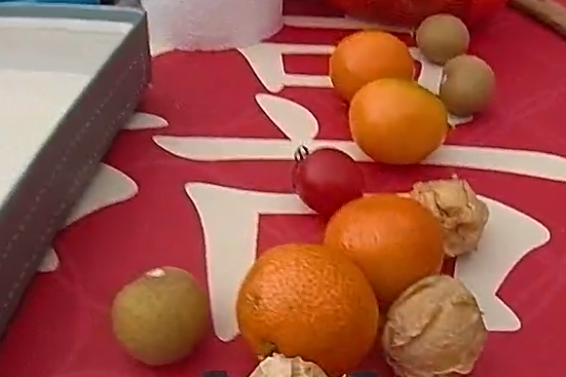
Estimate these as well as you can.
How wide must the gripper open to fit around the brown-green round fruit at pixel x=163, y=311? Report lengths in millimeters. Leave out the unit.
27
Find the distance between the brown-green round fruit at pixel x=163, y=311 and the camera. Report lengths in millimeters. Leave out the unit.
153
